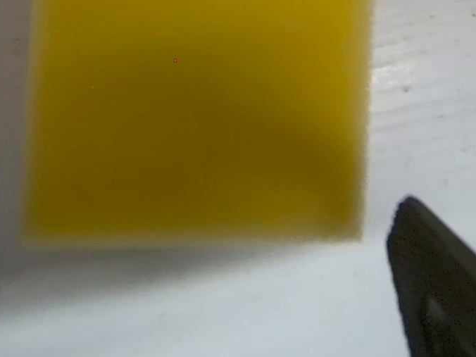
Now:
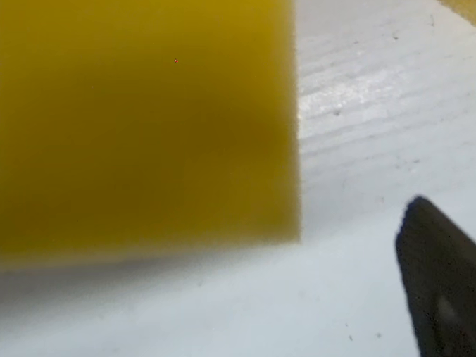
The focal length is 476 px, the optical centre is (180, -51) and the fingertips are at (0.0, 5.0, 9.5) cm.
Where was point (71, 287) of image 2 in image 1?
[107, 265]
